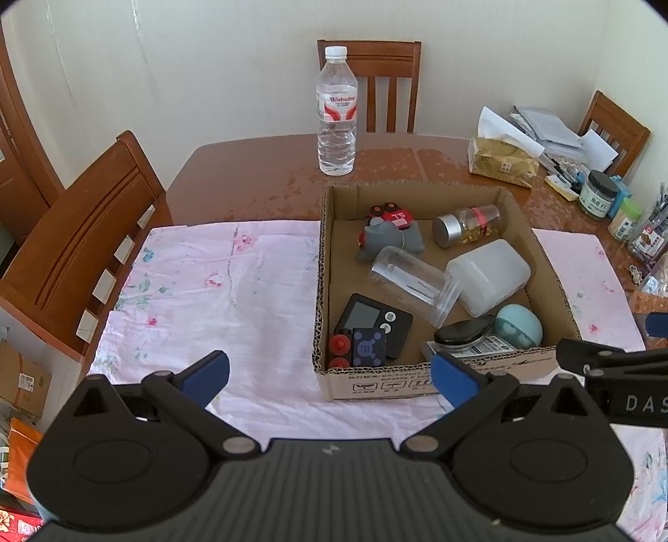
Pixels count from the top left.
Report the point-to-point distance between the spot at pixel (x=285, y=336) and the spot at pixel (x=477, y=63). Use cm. 130.1 cm
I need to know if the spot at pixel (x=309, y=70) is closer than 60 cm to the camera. no
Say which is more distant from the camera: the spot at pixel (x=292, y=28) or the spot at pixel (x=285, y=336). the spot at pixel (x=292, y=28)
